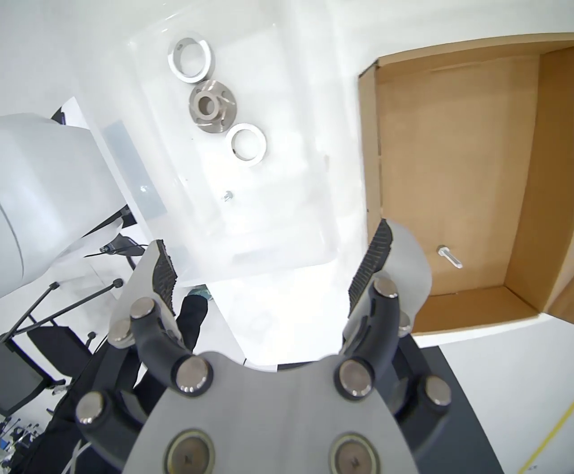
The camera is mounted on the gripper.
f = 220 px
distance the bolt at <450, 258> to the spot at pixel <401, 135>	17.5 cm
closest to lens, the spot at pixel <396, 62> or the bolt at <450, 258>	the spot at pixel <396, 62>
farther from camera (the spot at pixel <489, 295> vs the spot at pixel <479, 173>)	the spot at pixel <489, 295>
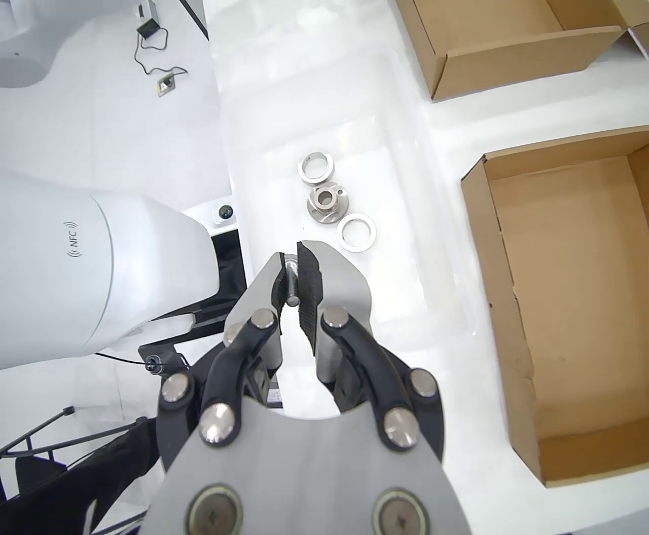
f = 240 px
distance the spot at pixel <73, 447> to the spot at pixel <71, 290>	189.5 cm
closest to lens, the spot at pixel <403, 21> or the spot at pixel <73, 447>	the spot at pixel <403, 21>
farther from camera (the spot at pixel <257, 212> vs the spot at pixel <71, 290>)	the spot at pixel <257, 212>
